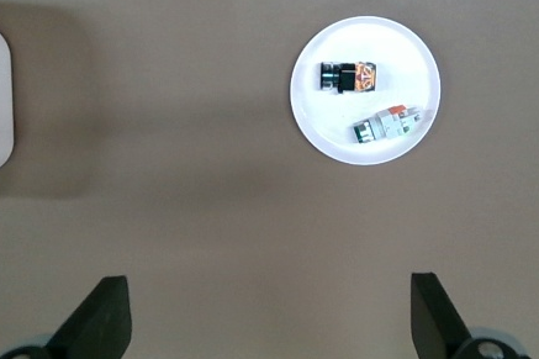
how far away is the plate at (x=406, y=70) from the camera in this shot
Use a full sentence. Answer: Relative to the camera, the plate at (x=406, y=70) sits at a depth of 599 millimeters.
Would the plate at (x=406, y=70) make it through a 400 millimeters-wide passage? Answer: yes
